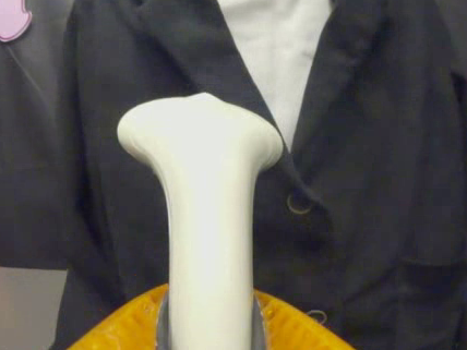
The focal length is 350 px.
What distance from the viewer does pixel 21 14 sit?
0.656 metres

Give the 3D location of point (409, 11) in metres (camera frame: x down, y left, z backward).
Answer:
(-0.197, -0.194, -0.304)

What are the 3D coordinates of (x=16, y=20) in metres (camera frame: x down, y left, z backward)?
(-0.426, 0.529, -0.657)

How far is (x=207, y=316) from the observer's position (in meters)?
0.110

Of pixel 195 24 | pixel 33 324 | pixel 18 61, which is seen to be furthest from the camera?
pixel 18 61

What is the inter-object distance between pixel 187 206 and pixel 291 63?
0.224 metres

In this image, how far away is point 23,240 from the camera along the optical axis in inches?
30.18

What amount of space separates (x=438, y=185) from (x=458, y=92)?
121 millimetres

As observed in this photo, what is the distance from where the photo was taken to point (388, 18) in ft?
0.976

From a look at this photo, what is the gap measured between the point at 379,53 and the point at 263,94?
0.408 ft

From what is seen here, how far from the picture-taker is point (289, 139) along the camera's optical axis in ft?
0.989

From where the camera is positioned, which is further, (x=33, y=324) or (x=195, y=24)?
(x=33, y=324)

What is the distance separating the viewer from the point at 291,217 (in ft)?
0.973

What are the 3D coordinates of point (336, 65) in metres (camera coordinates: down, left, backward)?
(-0.107, -0.091, -0.282)

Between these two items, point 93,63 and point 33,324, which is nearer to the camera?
point 93,63

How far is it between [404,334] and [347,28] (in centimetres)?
35.3

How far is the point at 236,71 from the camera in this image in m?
0.277

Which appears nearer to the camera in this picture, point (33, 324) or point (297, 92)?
point (297, 92)

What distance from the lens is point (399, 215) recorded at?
30.4cm

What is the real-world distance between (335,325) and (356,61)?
0.908 ft

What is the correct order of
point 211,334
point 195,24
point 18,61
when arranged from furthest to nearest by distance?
point 18,61 → point 195,24 → point 211,334

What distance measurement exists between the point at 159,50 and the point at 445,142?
29.4 cm

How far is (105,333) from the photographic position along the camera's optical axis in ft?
0.327
